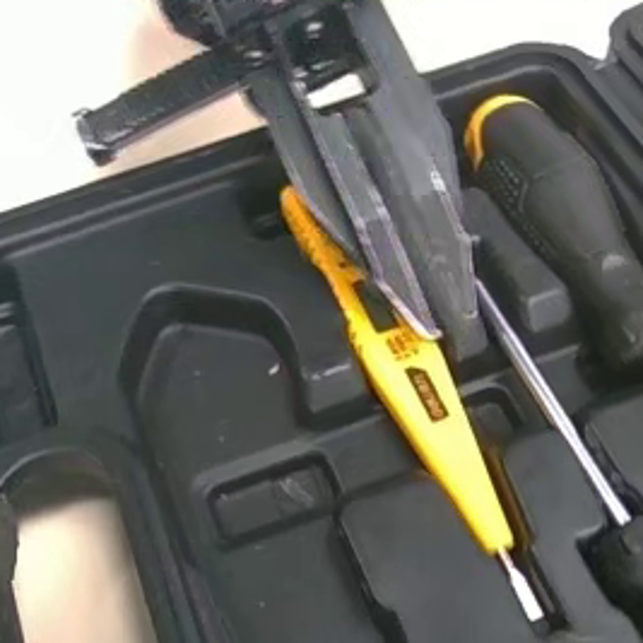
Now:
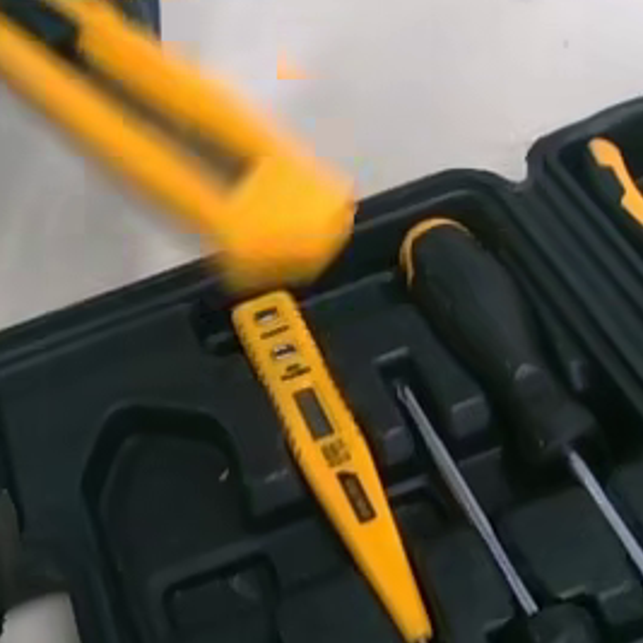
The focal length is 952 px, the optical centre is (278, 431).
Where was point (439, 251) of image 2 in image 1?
[512, 132]
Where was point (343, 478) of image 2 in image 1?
[411, 373]
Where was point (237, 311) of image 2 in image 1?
[286, 192]
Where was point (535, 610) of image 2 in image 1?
[628, 519]
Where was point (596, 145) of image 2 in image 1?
out of view
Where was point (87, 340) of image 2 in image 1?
[121, 219]
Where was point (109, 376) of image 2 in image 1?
[147, 259]
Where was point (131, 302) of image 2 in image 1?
[170, 177]
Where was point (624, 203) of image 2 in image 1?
out of view
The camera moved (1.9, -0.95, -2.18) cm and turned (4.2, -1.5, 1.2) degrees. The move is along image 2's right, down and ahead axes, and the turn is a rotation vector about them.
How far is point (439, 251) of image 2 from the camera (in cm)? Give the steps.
In image 1: (512, 132)
Lens distortion: small
Corrected for the turn = (512, 132) rotated by (-4.2, 1.5, -1.2) degrees = (528, 200)
Disparity in x = 528 − 439 = 89 px
Pixels from centre = 528 − 278 = 250 px
Depth = (focal length × move right − pixels from centre × move ahead) ÷ disparity = (952 × 1.9 − 250 × (-2.18)) ÷ 89 = (1808.8 − (-545)) ÷ 89 = 2353.8 ÷ 89 = 26.4 cm
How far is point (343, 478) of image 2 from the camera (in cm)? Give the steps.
In image 1: (411, 373)
Lens distortion: small
Corrected for the turn = (411, 373) rotated by (-4.2, 1.5, -1.2) degrees = (436, 440)
Disparity in x = 436 − 343 = 93 px
Pixels from centre = 436 − 278 = 158 px
Depth = (focal length × move right − pixels from centre × move ahead) ÷ disparity = (952 × 1.9 − 158 × (-2.18)) ÷ 93 = (1808.8 − (-344.44)) ÷ 93 = 2153.24 ÷ 93 = 23.2 cm
